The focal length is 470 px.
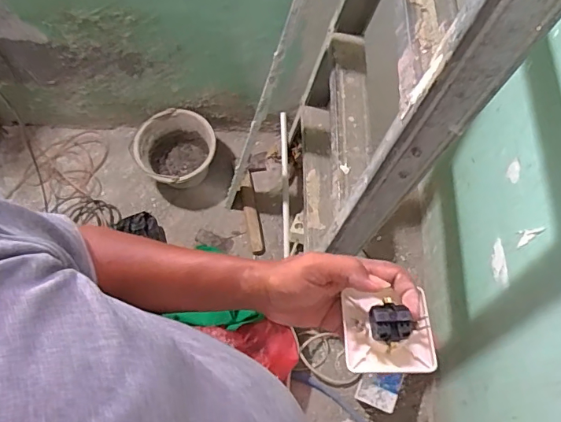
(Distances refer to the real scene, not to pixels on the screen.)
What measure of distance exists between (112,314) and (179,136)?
1.410 metres

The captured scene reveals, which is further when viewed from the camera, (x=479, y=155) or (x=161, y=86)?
(x=161, y=86)

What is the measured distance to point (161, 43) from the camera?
130.7 cm

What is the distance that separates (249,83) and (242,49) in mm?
138

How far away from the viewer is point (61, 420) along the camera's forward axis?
218 millimetres

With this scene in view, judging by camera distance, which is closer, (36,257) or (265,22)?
(36,257)

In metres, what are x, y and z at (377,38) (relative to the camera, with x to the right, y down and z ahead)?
(0.240, -0.428, 1.152)

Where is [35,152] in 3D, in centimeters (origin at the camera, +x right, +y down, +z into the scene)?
(-89.0, -21.3, 171.3)

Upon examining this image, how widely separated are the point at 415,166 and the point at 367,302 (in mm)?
260

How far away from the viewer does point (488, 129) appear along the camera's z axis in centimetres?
95.5

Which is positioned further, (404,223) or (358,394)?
(404,223)

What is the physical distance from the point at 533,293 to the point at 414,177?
30.4 centimetres

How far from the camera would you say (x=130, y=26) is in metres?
1.263

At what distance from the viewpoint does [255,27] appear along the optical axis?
48.60 inches

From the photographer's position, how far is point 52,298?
0.869 ft

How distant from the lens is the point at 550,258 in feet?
2.326

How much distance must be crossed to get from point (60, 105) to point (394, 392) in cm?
139.1

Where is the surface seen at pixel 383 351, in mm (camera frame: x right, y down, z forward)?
(94, 128, 423)

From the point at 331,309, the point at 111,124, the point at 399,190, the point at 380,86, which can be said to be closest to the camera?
the point at 331,309

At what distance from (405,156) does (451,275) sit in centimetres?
68.0

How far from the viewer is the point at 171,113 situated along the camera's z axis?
156.4 centimetres

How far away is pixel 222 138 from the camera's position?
170.9cm

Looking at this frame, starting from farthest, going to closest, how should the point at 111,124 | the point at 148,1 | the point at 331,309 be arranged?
the point at 111,124, the point at 148,1, the point at 331,309
